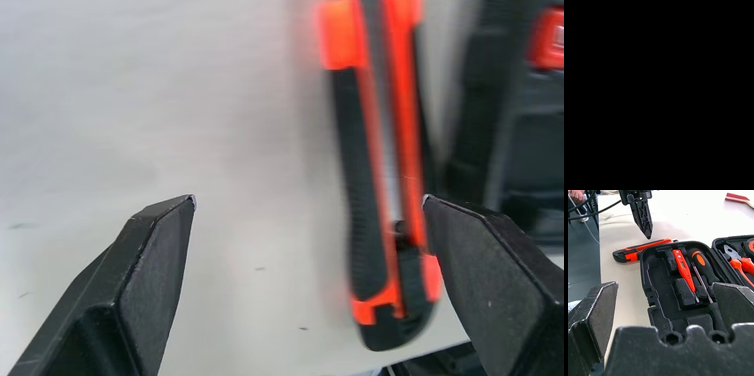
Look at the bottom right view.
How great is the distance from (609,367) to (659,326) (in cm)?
16.5

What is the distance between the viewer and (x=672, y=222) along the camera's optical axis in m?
0.401

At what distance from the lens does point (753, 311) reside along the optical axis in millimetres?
65

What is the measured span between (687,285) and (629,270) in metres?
0.114

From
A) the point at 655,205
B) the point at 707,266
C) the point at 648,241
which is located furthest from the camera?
the point at 655,205

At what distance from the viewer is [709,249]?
0.295m

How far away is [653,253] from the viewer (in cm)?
30.2

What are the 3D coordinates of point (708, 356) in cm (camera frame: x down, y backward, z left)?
(2.1, -4.3, -1.3)

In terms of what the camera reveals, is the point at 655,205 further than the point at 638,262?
Yes

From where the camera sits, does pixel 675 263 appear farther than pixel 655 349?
Yes

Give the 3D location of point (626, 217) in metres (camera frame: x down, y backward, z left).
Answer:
(-0.182, -0.425, 0.096)

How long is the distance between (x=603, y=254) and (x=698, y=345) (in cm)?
32.0

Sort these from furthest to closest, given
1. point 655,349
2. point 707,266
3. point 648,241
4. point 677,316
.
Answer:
point 648,241, point 707,266, point 677,316, point 655,349

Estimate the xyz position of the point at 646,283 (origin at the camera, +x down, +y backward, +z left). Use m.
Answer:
(0.001, -0.251, 0.023)

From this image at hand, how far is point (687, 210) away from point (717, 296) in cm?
40.0

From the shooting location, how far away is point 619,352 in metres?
0.043

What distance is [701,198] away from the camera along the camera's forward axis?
1.578 feet

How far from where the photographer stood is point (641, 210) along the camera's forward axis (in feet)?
0.966

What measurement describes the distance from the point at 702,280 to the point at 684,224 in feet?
0.645

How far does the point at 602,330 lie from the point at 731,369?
2.11 inches

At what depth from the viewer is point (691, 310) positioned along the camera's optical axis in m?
0.230

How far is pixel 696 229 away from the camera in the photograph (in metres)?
0.368

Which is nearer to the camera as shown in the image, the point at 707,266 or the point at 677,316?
the point at 677,316
